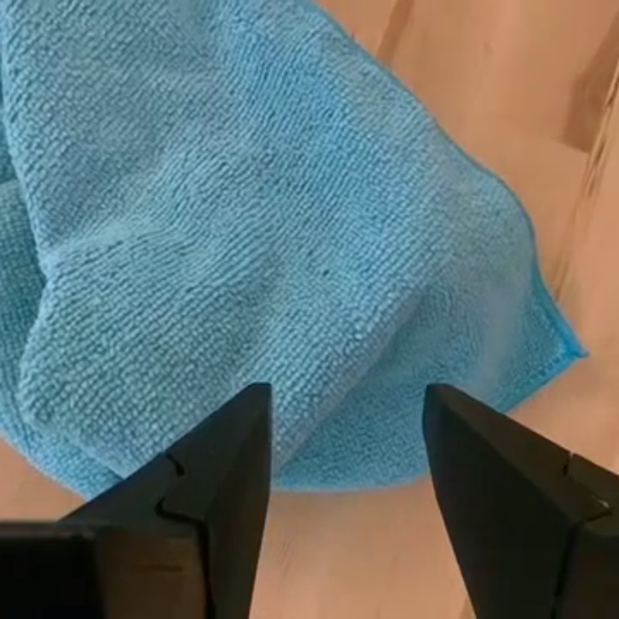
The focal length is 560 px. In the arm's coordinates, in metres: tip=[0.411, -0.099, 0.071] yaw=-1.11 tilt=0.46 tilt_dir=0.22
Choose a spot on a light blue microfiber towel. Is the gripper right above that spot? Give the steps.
Light blue microfiber towel: pixel (220, 222)
Spot straight below the gripper: (326, 400)
Offset right in the image: about -0.029 m
Offset up in the image: about 0.051 m
Image right, in the arm's axes = (cos(yaw), sin(yaw)) = (cos(-1.11), sin(-1.11)) = (0.445, -0.896)
Image up, in the arm's axes = (-sin(yaw), cos(yaw)) = (0.896, 0.445)
Move = offset right * image right + offset up * image up = -0.029 * (0.445, -0.896) + 0.051 * (0.896, 0.445) = (0.033, 0.049) m
New position = tip + move = (0.411, -0.099) + (0.033, 0.049) = (0.444, -0.050) m
Distance to move = sqrt(0.033^2 + 0.049^2) = 0.059 m
Lined up (within 0.02 m)? 0.059 >= 0.02, so no
